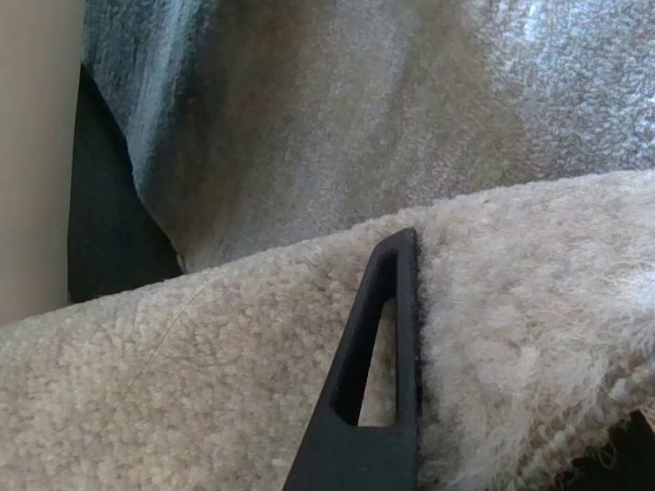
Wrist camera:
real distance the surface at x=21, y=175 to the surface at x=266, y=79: 8 in
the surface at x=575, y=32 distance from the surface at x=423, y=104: 4 in
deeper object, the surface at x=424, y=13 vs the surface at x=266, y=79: the surface at x=266, y=79
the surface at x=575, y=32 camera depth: 9 in
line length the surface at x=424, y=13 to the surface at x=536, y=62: 3 in
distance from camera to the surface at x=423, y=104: 12 in
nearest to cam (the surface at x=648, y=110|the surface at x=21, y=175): the surface at x=648, y=110
